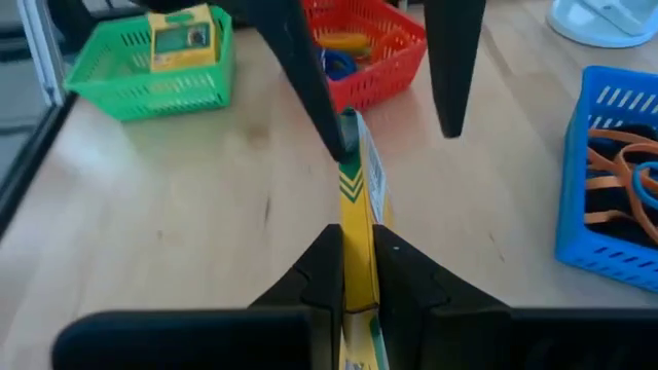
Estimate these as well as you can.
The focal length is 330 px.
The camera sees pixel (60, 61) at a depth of 39 cm.
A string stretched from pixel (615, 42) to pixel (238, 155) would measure 40 cm.
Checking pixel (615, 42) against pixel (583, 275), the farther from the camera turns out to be pixel (615, 42).
